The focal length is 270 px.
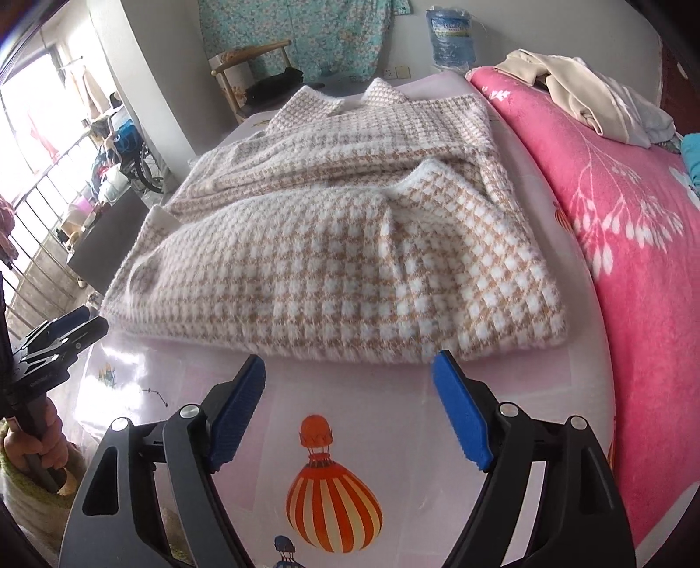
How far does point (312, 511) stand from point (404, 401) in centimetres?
9.1

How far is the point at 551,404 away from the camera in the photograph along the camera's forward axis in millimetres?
116

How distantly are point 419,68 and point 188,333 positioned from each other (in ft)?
6.36

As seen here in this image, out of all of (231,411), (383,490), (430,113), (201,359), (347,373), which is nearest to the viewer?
(231,411)

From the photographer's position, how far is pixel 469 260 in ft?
0.52

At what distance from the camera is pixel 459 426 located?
0.258ft

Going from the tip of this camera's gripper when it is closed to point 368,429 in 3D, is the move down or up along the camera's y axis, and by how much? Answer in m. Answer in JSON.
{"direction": "down", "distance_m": 0.046}

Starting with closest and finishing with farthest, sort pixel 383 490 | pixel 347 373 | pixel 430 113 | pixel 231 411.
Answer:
pixel 231 411 < pixel 383 490 < pixel 347 373 < pixel 430 113

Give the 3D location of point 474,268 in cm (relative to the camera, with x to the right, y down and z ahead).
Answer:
(7.8, -1.3, 15.2)

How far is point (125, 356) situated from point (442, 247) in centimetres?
34.2

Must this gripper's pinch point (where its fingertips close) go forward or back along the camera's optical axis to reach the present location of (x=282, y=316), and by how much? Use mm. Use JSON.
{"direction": "forward", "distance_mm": 33}

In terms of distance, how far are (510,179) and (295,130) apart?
0.955 feet

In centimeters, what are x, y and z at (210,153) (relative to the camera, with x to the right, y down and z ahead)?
(-23.7, -23.5, 37.8)

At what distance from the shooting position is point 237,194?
0.29 meters

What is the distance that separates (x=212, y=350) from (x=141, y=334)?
9.7 cm

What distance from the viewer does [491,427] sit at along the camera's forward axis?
0.214 ft

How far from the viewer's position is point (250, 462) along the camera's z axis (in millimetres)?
144

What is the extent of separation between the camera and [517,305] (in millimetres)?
123

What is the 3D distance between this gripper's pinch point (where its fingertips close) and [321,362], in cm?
5.0

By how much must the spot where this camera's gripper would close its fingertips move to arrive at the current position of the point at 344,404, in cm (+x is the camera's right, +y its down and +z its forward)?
(-0.4, 3.4, 2.6)

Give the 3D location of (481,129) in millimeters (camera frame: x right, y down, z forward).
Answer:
(152, -182, 238)

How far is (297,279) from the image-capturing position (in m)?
0.17

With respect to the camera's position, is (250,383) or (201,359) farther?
(201,359)

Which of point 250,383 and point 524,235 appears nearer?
point 250,383

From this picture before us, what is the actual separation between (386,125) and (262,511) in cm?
39.5

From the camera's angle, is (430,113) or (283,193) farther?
(430,113)

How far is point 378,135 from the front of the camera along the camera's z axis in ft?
0.87
